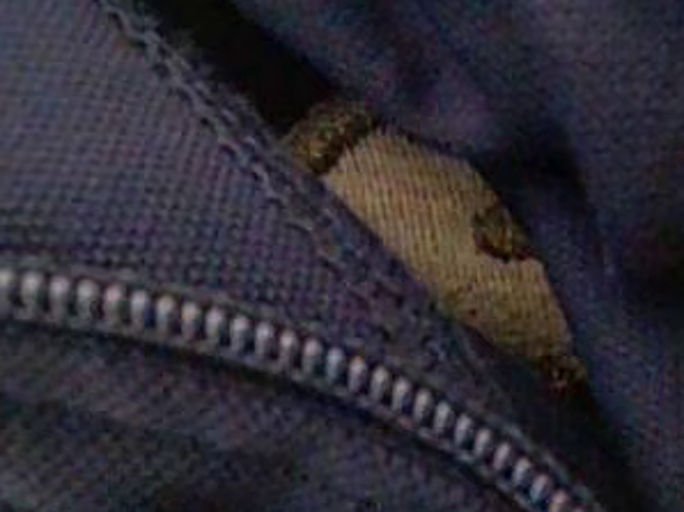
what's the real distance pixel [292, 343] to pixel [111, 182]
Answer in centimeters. around 1.6 centimeters
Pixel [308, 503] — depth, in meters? around 0.067 meters
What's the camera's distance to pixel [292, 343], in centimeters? around 6.2 centimeters
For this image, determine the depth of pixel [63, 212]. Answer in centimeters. around 6.4 centimeters
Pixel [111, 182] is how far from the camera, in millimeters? around 64 millimeters
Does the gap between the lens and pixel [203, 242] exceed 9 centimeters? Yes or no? no
